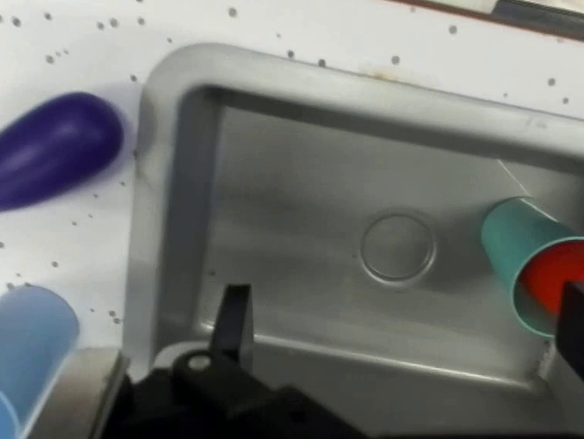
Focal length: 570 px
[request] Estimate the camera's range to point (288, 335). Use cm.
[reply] about 32 cm
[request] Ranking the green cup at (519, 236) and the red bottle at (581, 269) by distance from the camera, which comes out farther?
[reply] the green cup
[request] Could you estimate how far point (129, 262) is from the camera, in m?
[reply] about 0.24 m
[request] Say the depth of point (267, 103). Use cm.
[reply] about 28 cm
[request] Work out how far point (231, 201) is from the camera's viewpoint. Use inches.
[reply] about 12 in
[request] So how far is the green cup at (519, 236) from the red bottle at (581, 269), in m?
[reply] about 0.04 m
